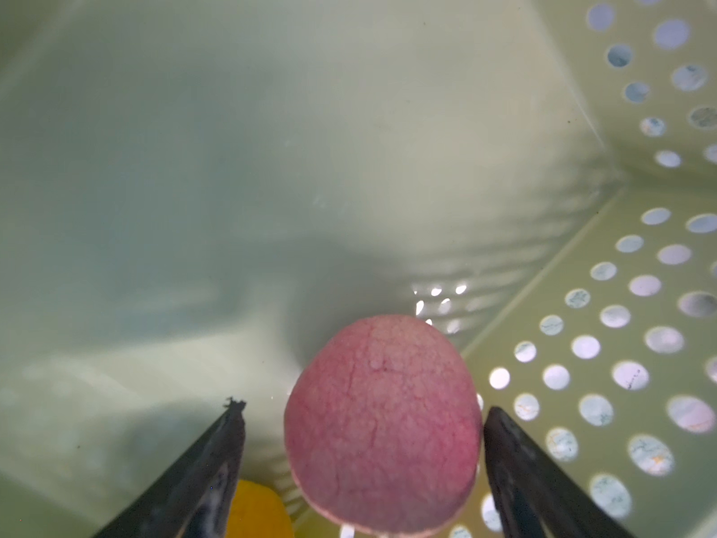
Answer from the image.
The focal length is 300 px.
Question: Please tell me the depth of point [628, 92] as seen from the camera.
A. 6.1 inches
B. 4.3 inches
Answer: B. 4.3 inches

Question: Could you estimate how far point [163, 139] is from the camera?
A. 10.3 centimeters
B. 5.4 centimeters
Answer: A. 10.3 centimeters

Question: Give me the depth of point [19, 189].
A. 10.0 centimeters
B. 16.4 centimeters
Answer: A. 10.0 centimeters

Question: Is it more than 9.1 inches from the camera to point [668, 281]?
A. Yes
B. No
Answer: B. No

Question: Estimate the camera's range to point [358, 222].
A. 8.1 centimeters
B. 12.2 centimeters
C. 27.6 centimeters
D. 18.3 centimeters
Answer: B. 12.2 centimeters

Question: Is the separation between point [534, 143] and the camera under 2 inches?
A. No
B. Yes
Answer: A. No

